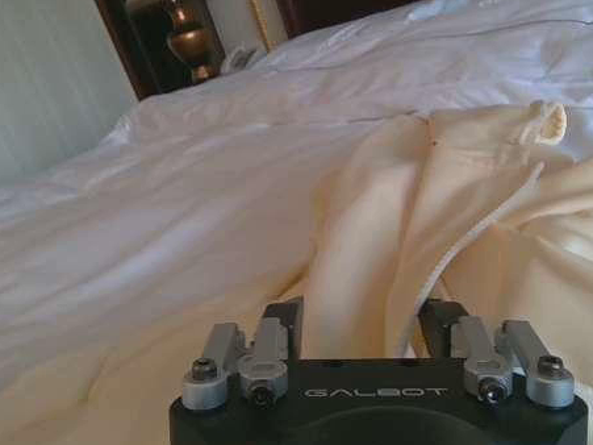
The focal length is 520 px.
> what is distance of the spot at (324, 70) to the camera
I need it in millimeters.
933 millimeters
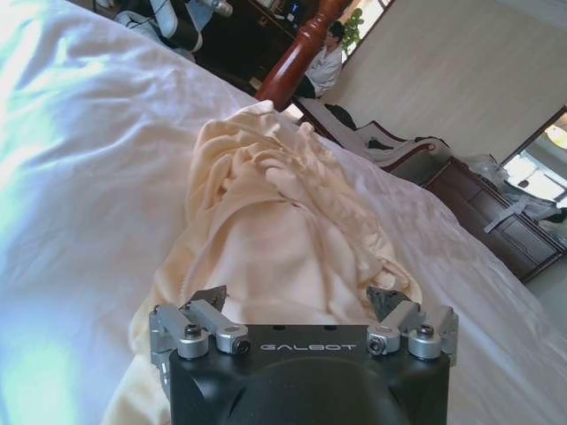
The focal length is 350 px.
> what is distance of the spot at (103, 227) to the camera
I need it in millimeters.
283 millimeters
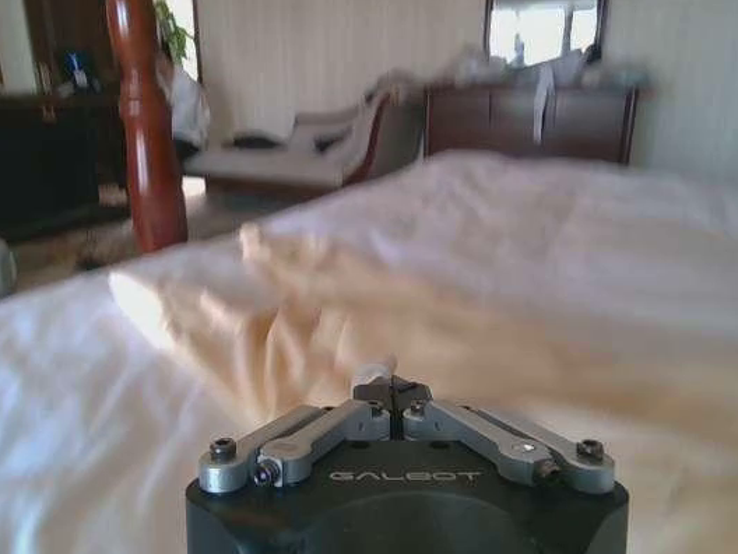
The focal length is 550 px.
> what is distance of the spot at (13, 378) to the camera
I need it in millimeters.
442 millimeters
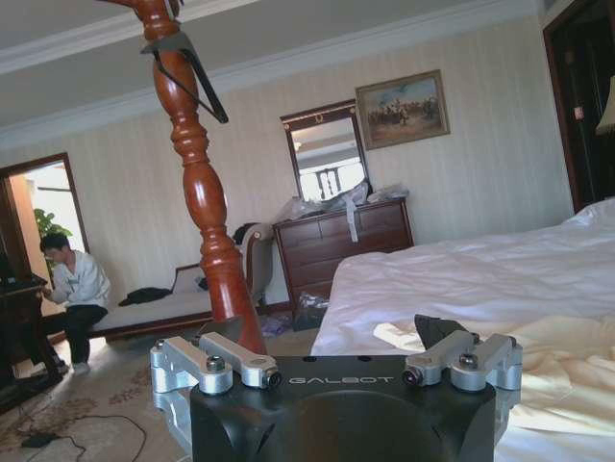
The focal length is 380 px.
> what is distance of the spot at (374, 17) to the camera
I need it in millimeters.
3383 millimeters
